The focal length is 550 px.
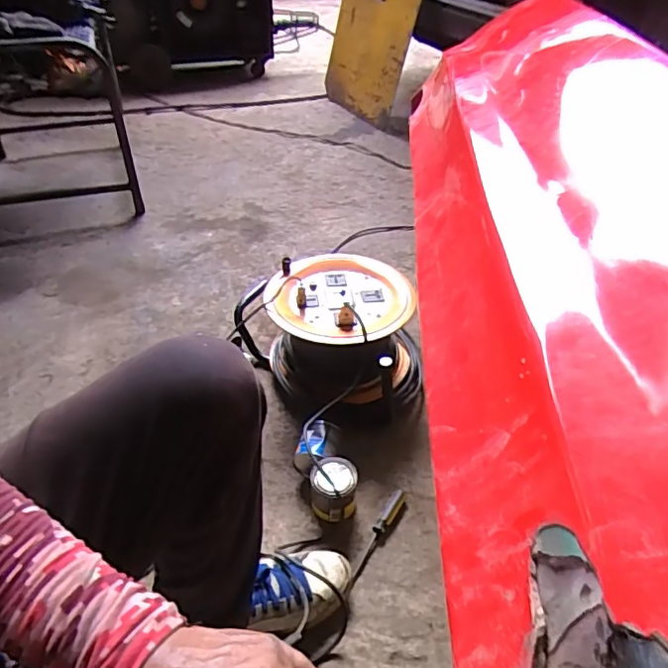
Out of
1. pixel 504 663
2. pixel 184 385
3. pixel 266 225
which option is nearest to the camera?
pixel 504 663

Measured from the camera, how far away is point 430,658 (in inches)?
29.47

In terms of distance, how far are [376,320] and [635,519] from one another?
2.611 ft

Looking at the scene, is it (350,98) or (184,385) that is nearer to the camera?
(184,385)

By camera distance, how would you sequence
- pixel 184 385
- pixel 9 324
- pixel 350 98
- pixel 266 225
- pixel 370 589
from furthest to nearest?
pixel 350 98 > pixel 266 225 > pixel 9 324 > pixel 370 589 > pixel 184 385

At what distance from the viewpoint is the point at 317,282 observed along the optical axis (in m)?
1.126

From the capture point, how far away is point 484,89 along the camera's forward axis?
30.84 inches

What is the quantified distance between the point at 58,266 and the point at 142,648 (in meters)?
1.420

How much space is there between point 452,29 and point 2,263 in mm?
1895

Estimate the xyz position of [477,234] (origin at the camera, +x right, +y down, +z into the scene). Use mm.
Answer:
(121, -84, 469)

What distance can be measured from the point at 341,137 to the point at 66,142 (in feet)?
3.659

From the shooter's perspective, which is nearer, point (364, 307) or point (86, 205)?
point (364, 307)

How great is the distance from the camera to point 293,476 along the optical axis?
3.207ft

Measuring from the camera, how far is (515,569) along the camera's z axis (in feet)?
0.946

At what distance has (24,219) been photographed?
171.3 centimetres

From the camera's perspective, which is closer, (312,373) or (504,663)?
(504,663)

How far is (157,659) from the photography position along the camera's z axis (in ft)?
1.006

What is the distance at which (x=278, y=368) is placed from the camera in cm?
113.7

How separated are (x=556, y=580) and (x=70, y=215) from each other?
185.0cm

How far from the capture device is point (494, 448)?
0.340 meters

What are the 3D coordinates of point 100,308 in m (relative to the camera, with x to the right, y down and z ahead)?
(-0.593, -0.064, 1.407)

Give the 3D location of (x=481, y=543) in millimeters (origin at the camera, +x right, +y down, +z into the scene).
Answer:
(84, 120, 316)

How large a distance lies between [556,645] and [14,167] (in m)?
2.400
